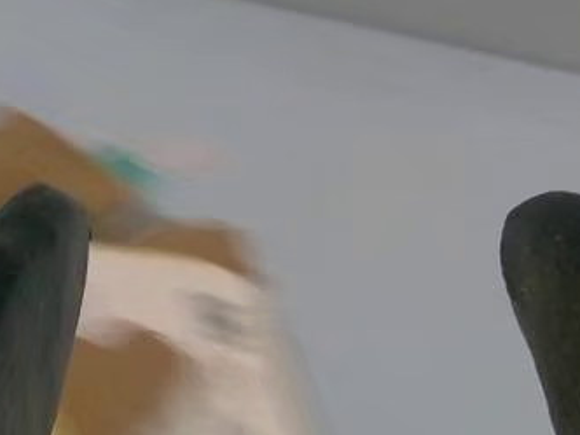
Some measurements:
Identify the one closer to the camera: the spot at pixel [56, 205] or the spot at pixel [261, 423].
[A] the spot at pixel [261, 423]
[B] the spot at pixel [56, 205]
B
In this image, which is closer: the spot at pixel [397, 18] or the spot at pixel [189, 322]?
[A] the spot at pixel [189, 322]
[B] the spot at pixel [397, 18]
A
I need to know: is the spot at pixel [86, 219] over 4 centimetres from the camera?
[A] No
[B] Yes
B
distance camera the spot at pixel [402, 39]
[A] 86.0 centimetres
[B] 42.1 centimetres
[C] 175.7 centimetres
A
dist the spot at pixel [402, 39] to the spot at pixel [397, 18]?
[A] 5.3 centimetres
[B] 2.9 centimetres
B
What's the distance to the spot at pixel [451, 18] from the camera position?
[A] 86.5 centimetres
[B] 190.4 centimetres
[C] 128.4 centimetres
[D] 282.4 centimetres
A
